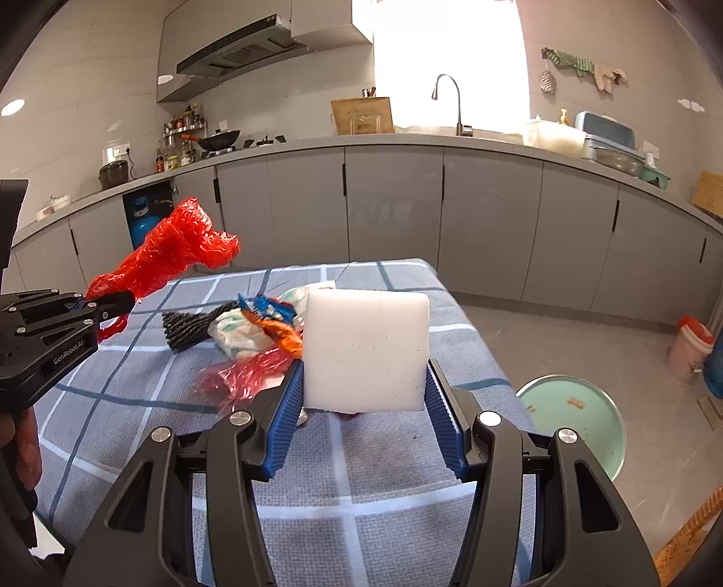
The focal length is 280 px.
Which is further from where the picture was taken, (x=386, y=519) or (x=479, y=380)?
(x=479, y=380)

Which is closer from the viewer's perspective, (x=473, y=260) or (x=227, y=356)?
(x=227, y=356)

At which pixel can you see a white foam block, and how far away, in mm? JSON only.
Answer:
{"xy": [366, 348], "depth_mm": 116}

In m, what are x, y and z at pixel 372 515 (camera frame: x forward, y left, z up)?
(0.153, -0.007, -0.154)

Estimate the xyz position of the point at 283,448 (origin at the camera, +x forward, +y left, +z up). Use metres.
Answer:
(0.075, 0.024, -0.047)

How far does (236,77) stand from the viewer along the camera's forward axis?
1510mm

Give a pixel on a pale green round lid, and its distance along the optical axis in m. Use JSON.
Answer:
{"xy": [583, 420], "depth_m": 0.337}

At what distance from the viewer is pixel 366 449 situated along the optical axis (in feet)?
0.68

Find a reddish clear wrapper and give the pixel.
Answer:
[244,375]

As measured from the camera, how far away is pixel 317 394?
0.365 ft

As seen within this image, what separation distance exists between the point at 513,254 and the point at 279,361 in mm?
1135

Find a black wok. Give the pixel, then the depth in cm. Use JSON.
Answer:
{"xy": [220, 139], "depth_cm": 145.0}

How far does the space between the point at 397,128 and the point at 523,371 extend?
4.799 ft

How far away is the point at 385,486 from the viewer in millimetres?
174

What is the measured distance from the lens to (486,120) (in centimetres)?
125.8

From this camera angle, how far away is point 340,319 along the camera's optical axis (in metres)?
0.12

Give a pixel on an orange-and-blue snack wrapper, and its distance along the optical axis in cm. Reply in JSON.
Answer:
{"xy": [271, 321], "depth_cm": 24.8}

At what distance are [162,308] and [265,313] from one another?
30.9 cm

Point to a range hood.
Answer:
(235,50)

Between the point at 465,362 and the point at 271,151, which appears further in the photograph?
the point at 271,151

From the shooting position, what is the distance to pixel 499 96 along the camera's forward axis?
3.785 feet

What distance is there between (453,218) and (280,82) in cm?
156.7

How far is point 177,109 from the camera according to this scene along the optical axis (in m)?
1.65
